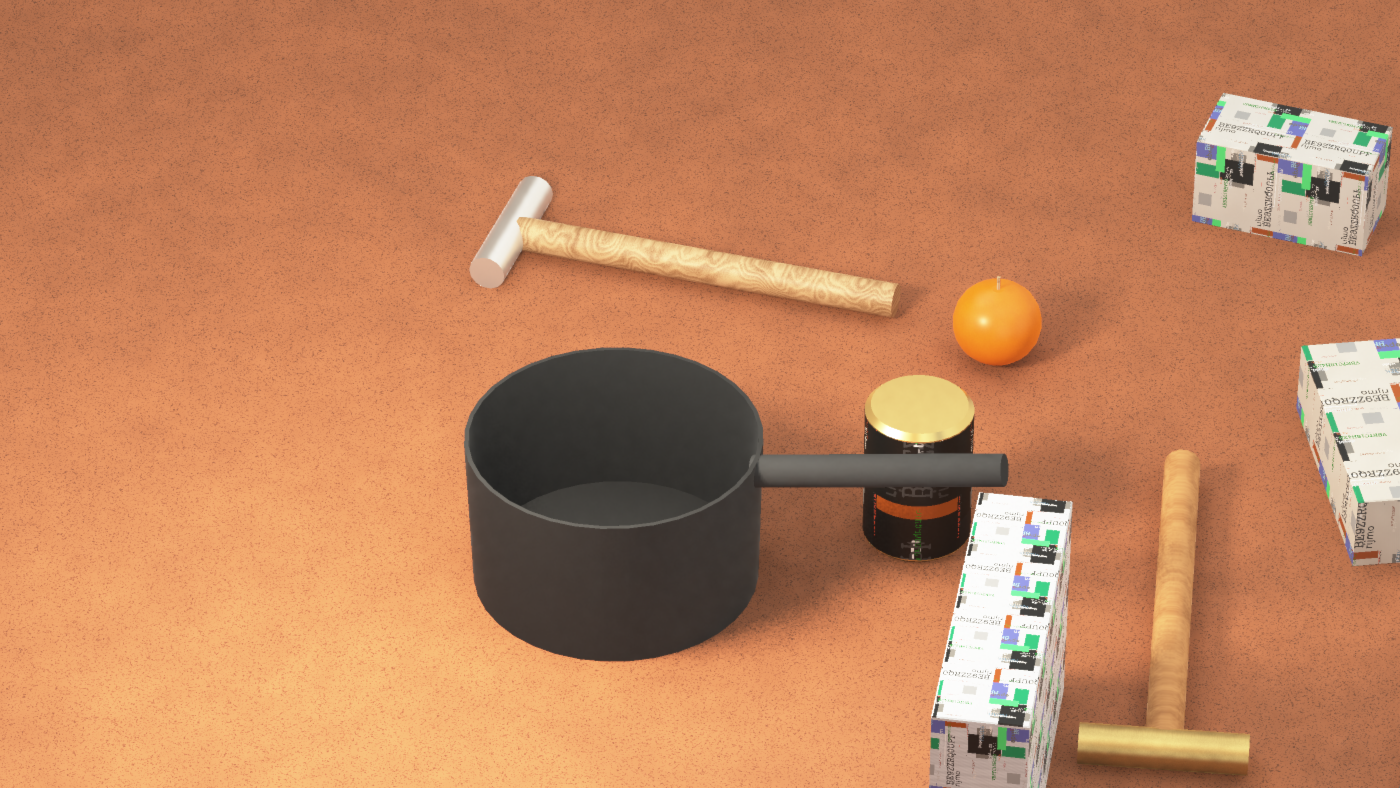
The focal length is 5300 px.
The depth of the box @ column 1005, row 648 is 10.8 ft.
Comparing pixel column 784, row 114 with the hammer @ column 1169, row 656, the object at greater depth is pixel column 784, row 114.
The distance from the camera to pixel column 531, row 223 is 12.8 ft.
Seen from the camera, pixel column 619, row 595 lies at a depth of 11.4 ft.
In this image, the depth of pixel column 993, row 472 is roughly 11.4 ft.
Seen from the camera, pixel column 1198, row 378 lies at a depth of 12.4 ft.
